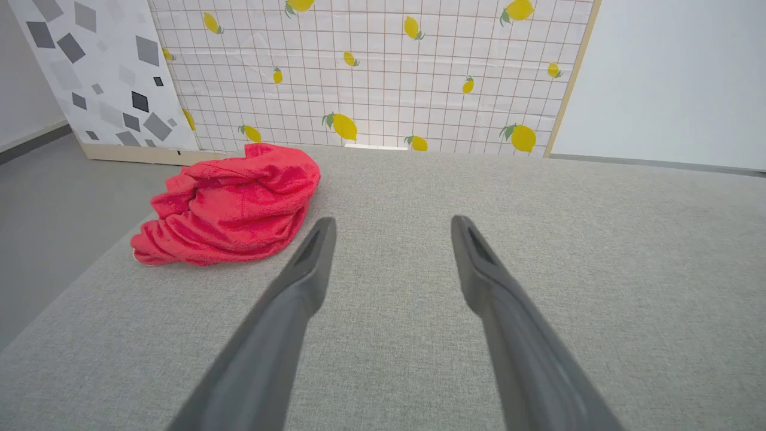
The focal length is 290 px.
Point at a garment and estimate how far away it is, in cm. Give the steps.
Location: (231, 206)
Endpoints: (155, 211), (311, 197)
Span in pixels = sqrt((311 - 155)^2 + (211 - 197)^2) = 157 px
True span ≈ 16.0 cm
Depth = focal length * true span / span in pixels = 290 * 16.0 / 157 = 29.6 cm
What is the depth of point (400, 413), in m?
0.19
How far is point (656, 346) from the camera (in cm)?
21.2
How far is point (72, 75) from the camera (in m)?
0.99
